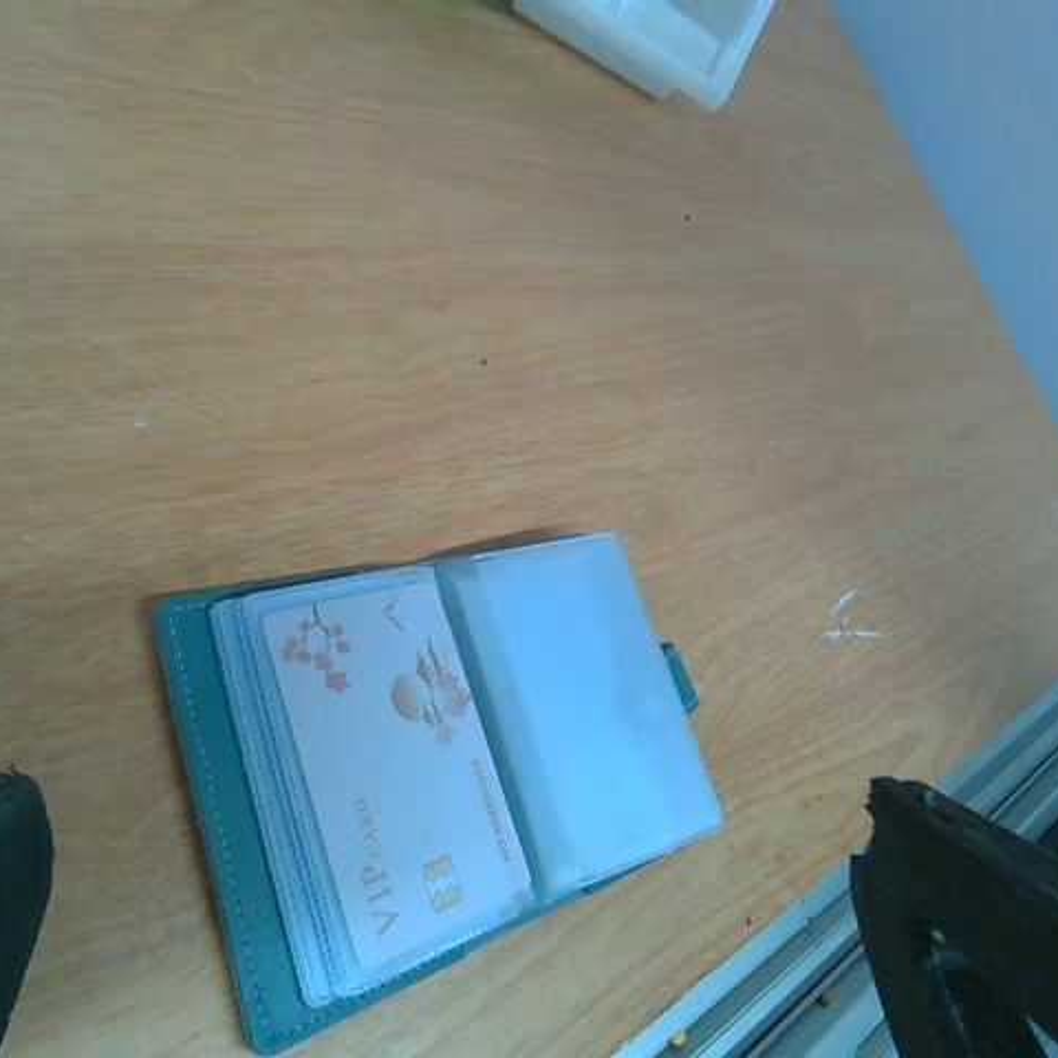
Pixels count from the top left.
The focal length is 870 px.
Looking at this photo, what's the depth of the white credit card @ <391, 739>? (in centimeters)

21.8 centimeters

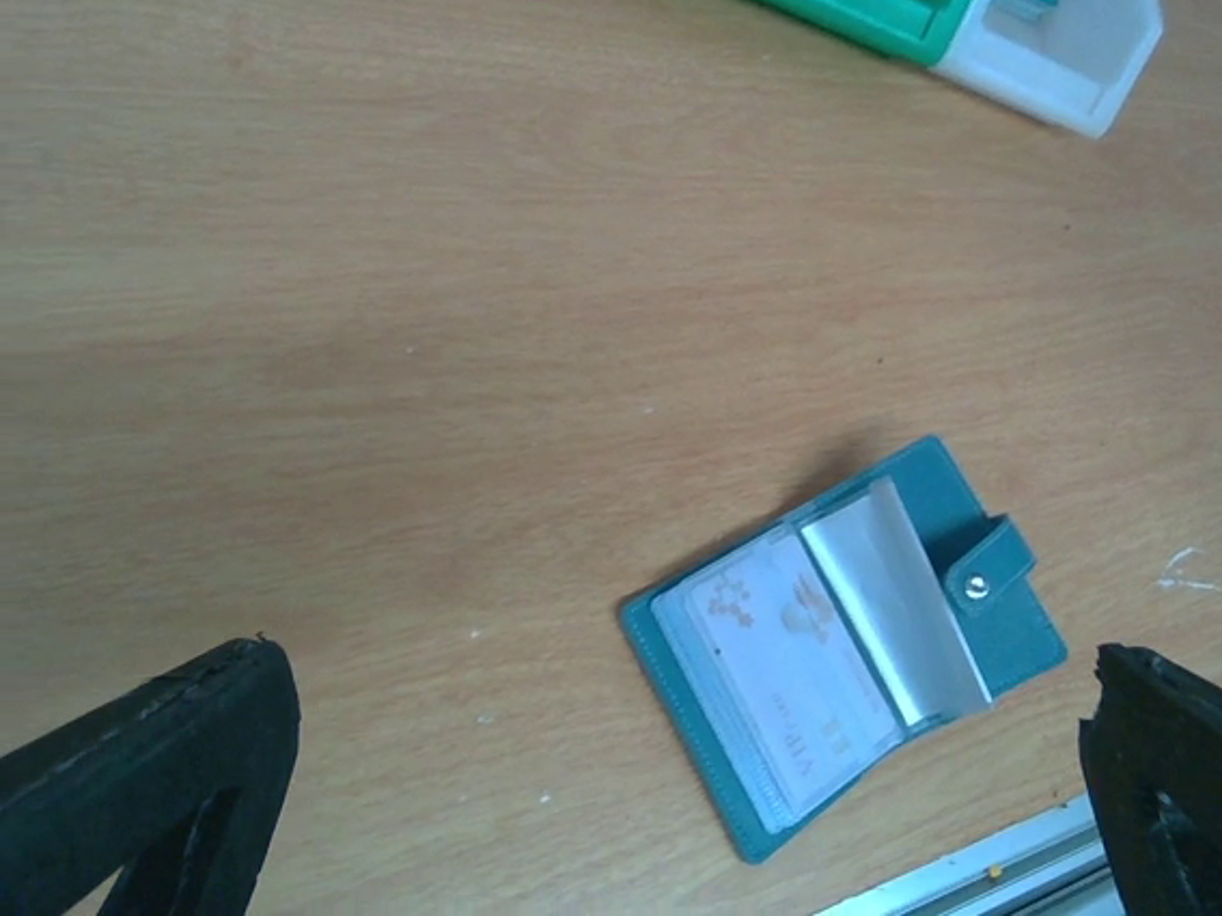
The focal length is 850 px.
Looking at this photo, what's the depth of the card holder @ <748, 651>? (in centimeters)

31.8 centimeters

